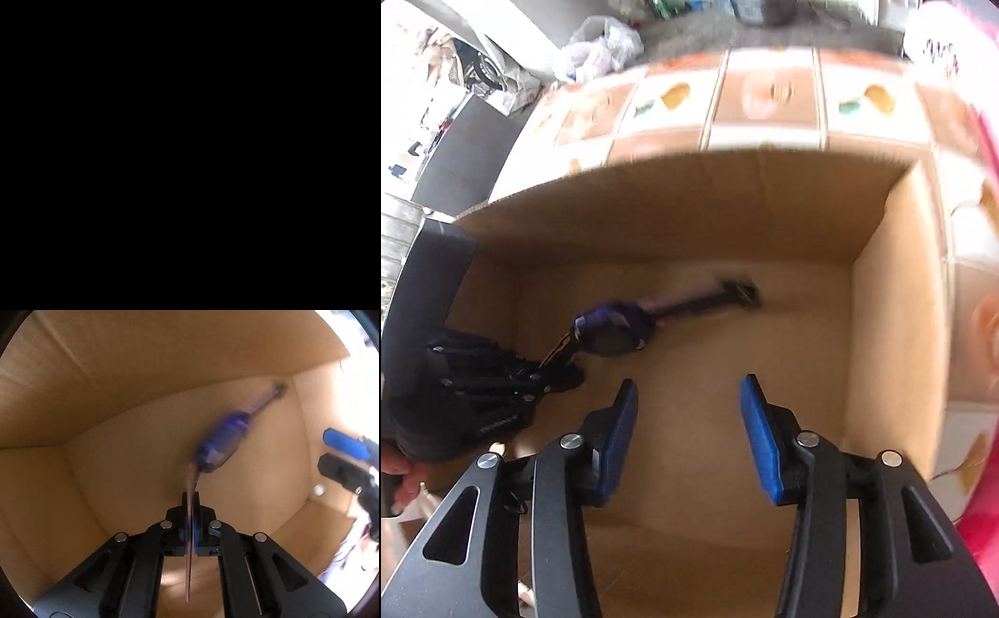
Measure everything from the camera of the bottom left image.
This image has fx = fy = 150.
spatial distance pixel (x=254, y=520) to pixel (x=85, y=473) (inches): 6.9
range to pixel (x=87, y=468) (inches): 3.8
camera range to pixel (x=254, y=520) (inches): 5.7
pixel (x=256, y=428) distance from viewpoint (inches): 5.1
